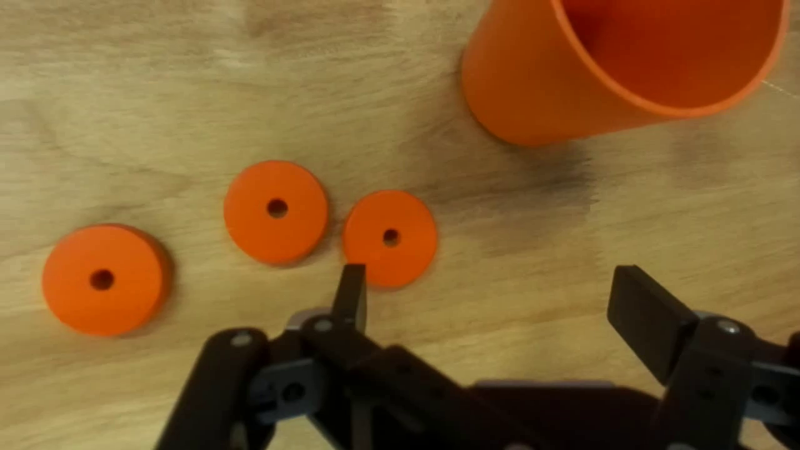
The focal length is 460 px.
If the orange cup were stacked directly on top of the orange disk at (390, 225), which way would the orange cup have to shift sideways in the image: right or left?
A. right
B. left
B
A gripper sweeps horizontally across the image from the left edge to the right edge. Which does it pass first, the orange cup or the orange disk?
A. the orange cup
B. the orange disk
B
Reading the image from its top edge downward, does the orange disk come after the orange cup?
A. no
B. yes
B
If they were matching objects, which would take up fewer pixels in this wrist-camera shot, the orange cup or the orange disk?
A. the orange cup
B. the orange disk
B
